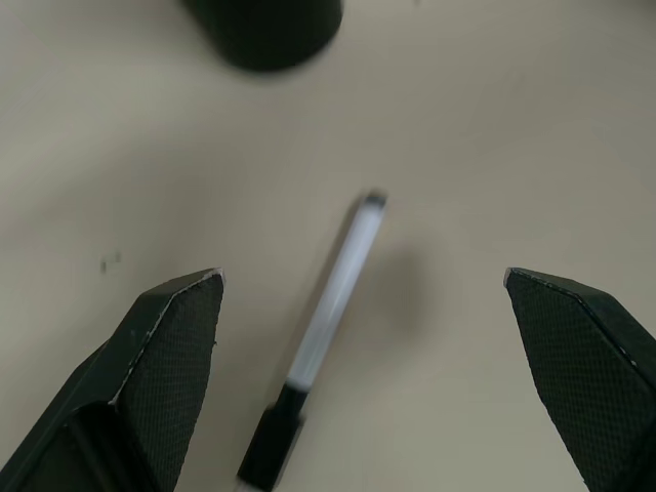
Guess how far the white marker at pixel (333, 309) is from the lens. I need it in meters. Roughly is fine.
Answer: ~0.13 meters.
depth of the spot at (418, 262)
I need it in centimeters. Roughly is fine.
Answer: ~13 centimeters.
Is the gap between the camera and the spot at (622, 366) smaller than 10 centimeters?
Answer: Yes.
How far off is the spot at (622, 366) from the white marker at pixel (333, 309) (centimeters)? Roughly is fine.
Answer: ~8 centimeters.
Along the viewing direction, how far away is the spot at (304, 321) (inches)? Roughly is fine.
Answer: ~5 inches.
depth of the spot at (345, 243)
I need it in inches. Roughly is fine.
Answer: ~5 inches.
